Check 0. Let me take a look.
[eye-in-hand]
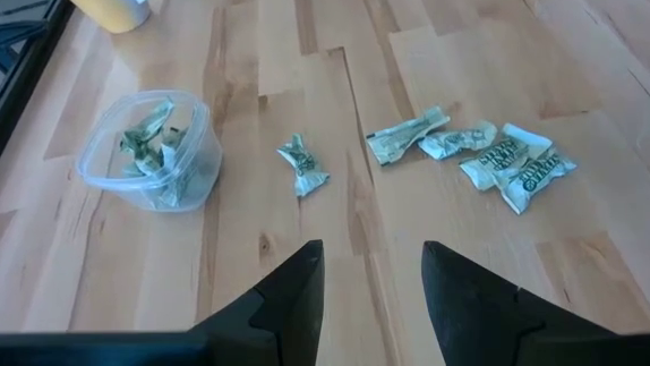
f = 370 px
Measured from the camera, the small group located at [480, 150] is 25.5 centimetres away.
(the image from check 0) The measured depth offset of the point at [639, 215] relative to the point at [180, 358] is 17.7 centimetres.
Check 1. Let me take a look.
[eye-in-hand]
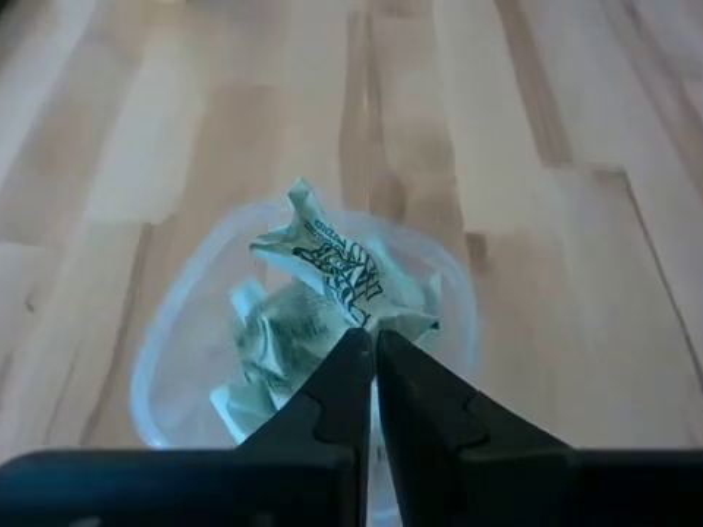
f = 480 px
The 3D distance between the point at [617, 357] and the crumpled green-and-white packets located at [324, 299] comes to 13.1 centimetres.
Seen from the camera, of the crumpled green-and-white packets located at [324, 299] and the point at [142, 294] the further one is the point at [142, 294].
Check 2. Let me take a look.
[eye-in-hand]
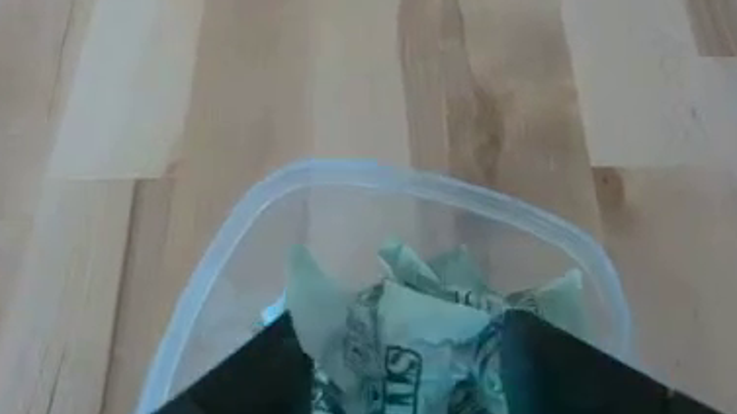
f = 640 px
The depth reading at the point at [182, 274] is 18.6 centimetres.
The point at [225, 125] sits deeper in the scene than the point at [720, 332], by 3.8 centimetres.
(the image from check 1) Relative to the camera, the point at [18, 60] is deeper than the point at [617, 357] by 7.6 centimetres.
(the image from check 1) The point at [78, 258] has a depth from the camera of 19.8 centimetres.
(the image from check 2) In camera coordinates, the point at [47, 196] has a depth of 20.0 centimetres.
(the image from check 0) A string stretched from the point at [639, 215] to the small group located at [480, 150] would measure 10.1 centimetres.
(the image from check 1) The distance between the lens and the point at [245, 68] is 27.3 centimetres.
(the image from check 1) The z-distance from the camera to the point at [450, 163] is 24.2 centimetres.
